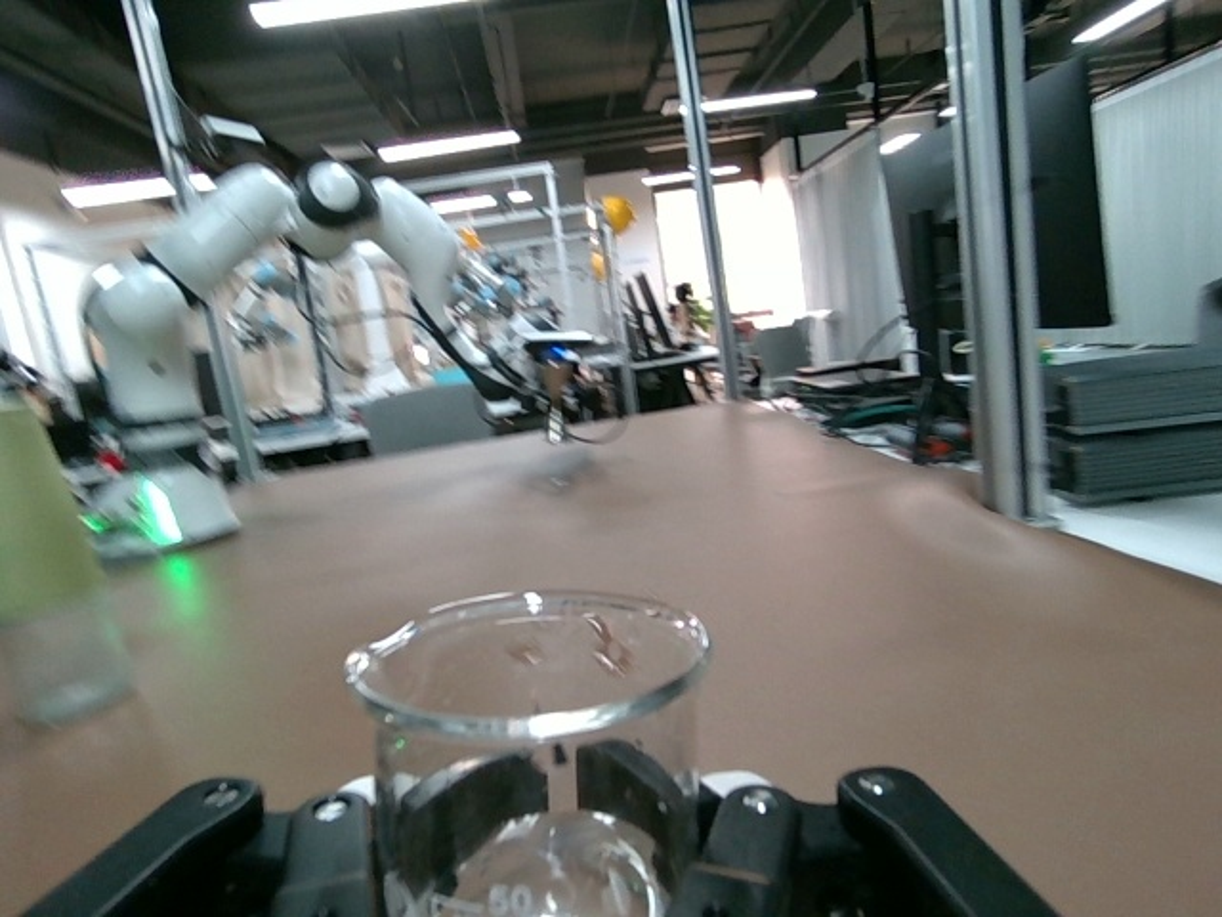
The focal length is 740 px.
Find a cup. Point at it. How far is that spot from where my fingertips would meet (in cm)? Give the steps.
Where the fingertips would meet: at (566, 730), depth ≈ 16.4 cm
Cup: at (520, 793), depth ≈ 9.9 cm
Ahead = object depth - fingertip depth = 9.9 - 16.4 = -6.5 cm
Right of the fingertips ≈ -0.2 cm
Down from the fingertips ≈ -1.5 cm
Distance = √(ahead² + right² + down²) = √((-6.5)² + (-0.2)² + (-1.5)²) = 6.7 cm
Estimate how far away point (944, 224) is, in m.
1.13
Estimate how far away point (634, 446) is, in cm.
136.6
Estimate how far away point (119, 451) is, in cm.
104.3
